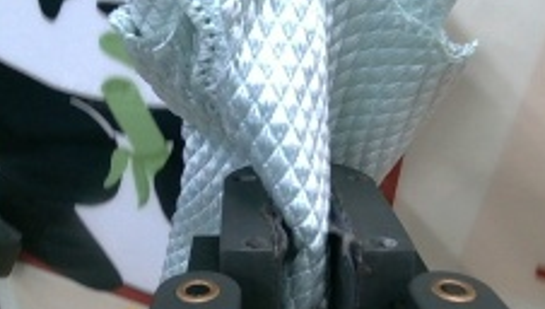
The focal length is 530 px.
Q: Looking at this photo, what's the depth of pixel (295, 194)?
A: 80 millimetres
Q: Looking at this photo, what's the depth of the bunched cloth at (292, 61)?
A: 77 millimetres
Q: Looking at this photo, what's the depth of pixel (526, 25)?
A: 101 millimetres
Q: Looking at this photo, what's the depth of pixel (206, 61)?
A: 78 millimetres
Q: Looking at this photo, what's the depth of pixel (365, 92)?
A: 85 millimetres
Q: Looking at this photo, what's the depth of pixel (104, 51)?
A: 138 millimetres
